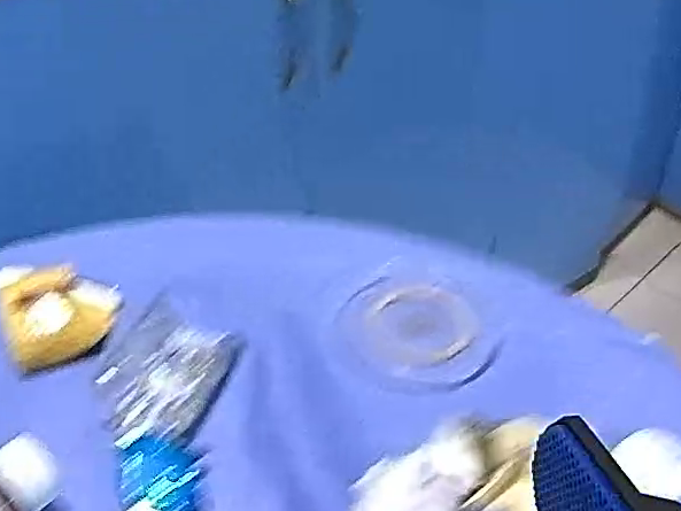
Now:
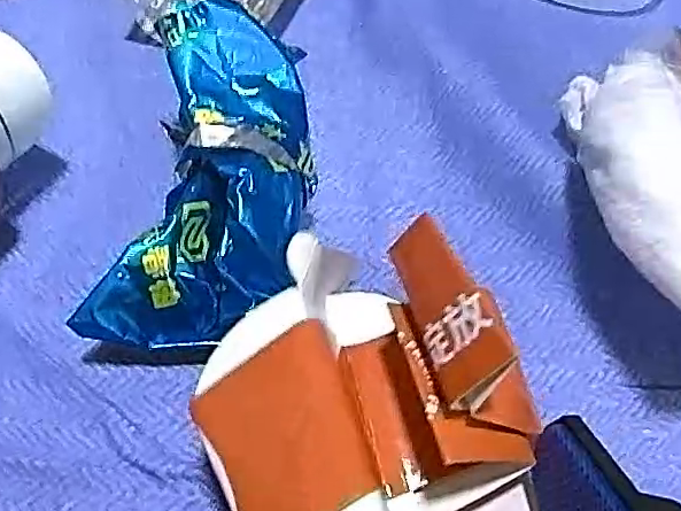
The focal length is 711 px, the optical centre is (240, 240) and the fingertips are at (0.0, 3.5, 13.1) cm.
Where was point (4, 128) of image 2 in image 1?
[30, 499]
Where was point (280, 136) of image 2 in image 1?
out of view
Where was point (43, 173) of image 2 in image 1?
out of view
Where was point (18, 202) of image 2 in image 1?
out of view
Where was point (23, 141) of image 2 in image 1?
[43, 502]
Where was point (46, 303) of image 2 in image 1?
out of view
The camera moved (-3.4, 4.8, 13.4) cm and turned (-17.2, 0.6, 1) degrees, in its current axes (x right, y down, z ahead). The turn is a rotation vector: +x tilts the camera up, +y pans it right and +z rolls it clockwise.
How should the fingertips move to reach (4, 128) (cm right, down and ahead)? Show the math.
Same point in image 1: (30, 499)
Lens distortion: too large to triangulate
Depth by eye: about 14.7 cm
Right of the camera: about -5.1 cm
Down from the camera: about -2.4 cm
Offset = (right, down, depth) - fingertips = (-5.1, -2.4, 14.7) - (0.0, 3.5, 13.1) = (-5.1, -5.9, 1.6) cm
If I closed now, would that point be between the fingertips? no
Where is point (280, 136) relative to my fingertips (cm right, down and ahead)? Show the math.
Same point in image 1: out of view, so can't triangulate
Depth by eye: about 14.0 cm
Right of the camera = (x - centre x) * depth / focal length = (280 - 240) * 14.0 / 711 = 0.8 cm
Down from the camera = (y - centre y) * depth / focal length = (136 - 240) * 14.0 / 711 = -2.0 cm
Offset = (right, down, depth) - fingertips = (0.8, -2.0, 14.0) - (0.0, 3.5, 13.1) = (0.8, -5.5, 0.9) cm
If I closed now, would that point be between the fingertips? no
